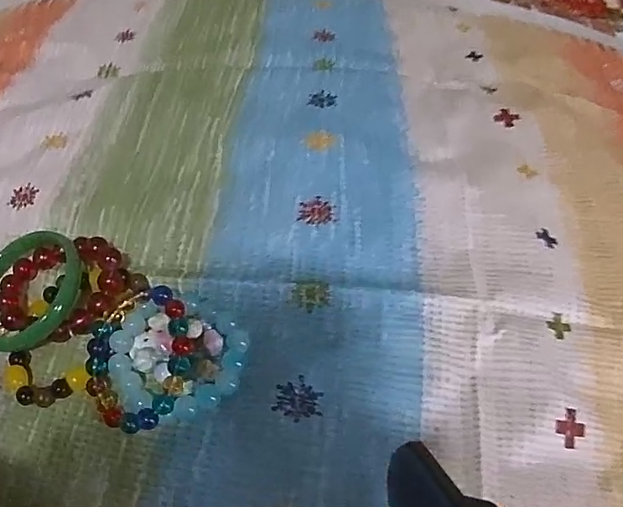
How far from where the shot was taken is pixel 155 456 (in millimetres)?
208

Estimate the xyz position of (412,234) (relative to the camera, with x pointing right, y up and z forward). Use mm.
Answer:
(59, 11, 295)

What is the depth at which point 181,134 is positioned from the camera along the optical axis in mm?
346

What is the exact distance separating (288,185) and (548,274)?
16.7 cm

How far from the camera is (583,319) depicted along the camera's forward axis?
26.7cm

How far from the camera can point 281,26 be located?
0.46 m

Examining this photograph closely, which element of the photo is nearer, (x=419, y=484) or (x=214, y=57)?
(x=419, y=484)

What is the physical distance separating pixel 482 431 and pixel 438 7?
45.7 cm

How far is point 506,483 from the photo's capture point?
0.21 metres

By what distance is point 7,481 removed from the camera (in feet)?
0.62

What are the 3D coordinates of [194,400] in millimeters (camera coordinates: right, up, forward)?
(-52, -67, 224)

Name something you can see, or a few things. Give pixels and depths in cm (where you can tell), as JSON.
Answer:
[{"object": "bedspread", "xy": [517, 265], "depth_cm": 28.5}, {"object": "green bangle", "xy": [27, 304]}, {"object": "yellow-and-brown bead bracelet", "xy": [43, 389]}]

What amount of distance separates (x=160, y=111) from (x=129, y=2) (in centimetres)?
22.9

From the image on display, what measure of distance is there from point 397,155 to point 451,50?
18.5 cm

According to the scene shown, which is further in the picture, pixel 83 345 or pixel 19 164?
pixel 19 164

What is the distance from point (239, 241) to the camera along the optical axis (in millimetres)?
286

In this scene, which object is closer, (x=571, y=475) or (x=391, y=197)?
(x=571, y=475)

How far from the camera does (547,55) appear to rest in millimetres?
466
